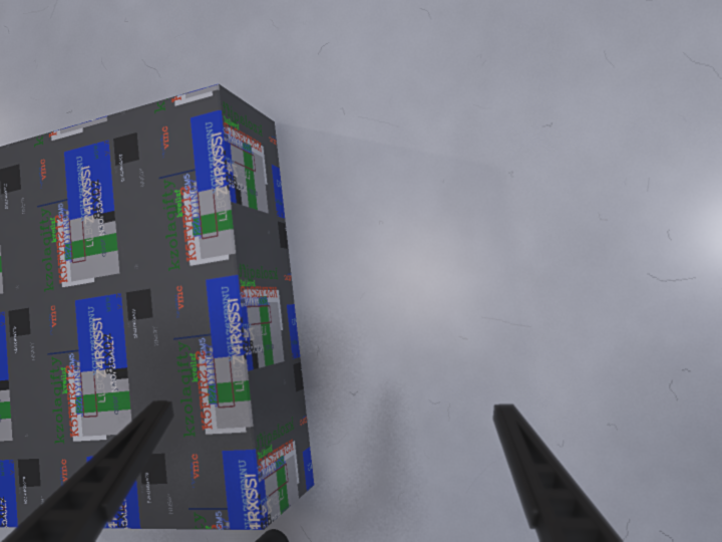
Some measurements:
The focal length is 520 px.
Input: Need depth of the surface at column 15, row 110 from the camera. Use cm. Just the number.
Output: 32.3
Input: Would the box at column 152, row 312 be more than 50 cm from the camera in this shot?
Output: no
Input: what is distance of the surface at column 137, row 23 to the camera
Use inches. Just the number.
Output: 11.7
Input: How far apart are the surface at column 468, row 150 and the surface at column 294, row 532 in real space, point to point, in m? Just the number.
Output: 0.201
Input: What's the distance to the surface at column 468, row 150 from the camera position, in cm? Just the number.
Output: 23.5
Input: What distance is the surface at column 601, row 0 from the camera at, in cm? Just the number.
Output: 22.1
